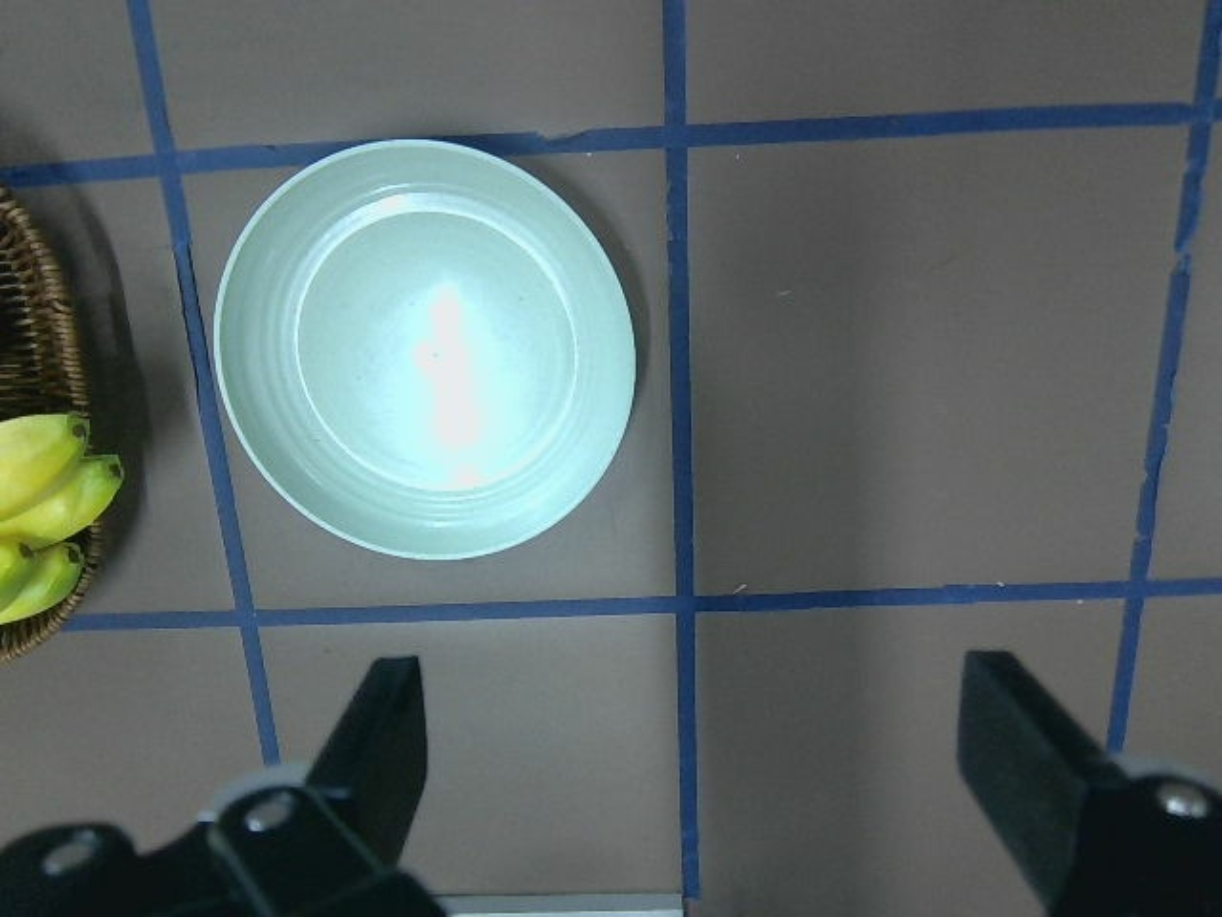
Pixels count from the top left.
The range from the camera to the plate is 0.432 m.
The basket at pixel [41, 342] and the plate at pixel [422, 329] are 0.187 m apart.
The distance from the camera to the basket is 0.433 m.
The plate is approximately 0.197 m in width.
